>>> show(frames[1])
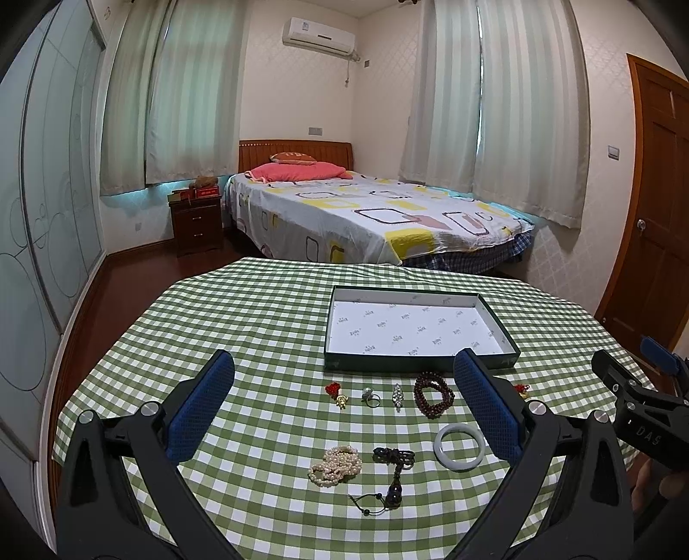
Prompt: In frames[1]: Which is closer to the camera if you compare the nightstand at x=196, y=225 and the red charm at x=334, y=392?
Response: the red charm

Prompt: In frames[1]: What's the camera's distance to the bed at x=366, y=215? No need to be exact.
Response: 0.98 metres

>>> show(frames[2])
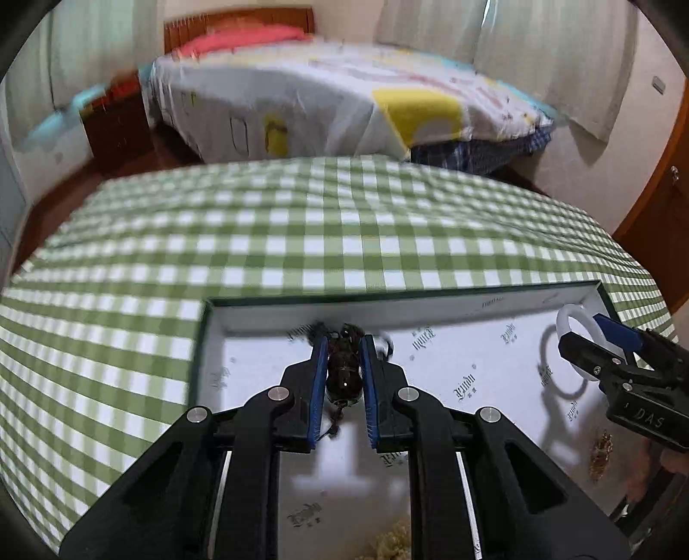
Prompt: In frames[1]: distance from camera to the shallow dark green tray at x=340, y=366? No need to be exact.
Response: 0.37 metres

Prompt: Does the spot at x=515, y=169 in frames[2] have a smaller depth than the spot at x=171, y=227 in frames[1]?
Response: yes

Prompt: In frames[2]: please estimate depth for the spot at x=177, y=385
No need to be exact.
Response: 0.13 metres

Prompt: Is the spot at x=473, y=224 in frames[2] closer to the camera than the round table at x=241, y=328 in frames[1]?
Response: yes

